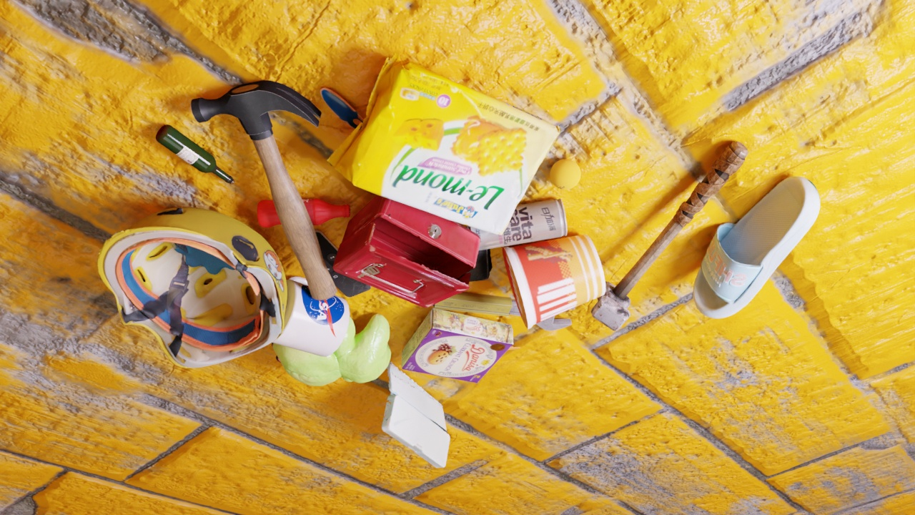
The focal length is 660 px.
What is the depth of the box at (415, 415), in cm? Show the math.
Edges: (390, 363), (445, 466)
True size: about 21.3 cm
Size in pixels = sqrt((445 - 390)^2 + (466 - 363)^2) = 117 px
Depth = focal length * true size / size in pixels = 660 * 21.3 / 117 = 120.2 cm
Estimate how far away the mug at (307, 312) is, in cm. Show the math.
Edges: (290, 277), (332, 353)
True size: about 12.7 cm
Size in pixels = sqrt((332 - 290)^2 + (353 - 277)^2) = 87 px
Depth = focal length * true size / size in pixels = 660 * 12.7 / 87 = 96.3 cm
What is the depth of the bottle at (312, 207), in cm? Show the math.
Edges: (257, 214), (350, 211)
True size: about 12.4 cm
Size in pixels = sqrt((350 - 257)^2 + (214 - 211)^2) = 93 px
Depth = focal length * true size / size in pixels = 660 * 12.4 / 93 = 88.0 cm
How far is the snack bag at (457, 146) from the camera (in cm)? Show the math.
Edges: (363, 116), (528, 187)
True size: about 21.3 cm
Size in pixels = sqrt((528 - 363)^2 + (187 - 116)^2) = 180 px
Depth = focal length * true size / size in pixels = 660 * 21.3 / 180 = 78.1 cm
